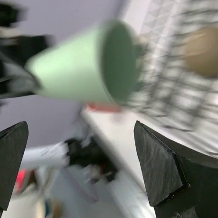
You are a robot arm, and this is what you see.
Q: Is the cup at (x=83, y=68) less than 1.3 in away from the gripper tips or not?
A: No.
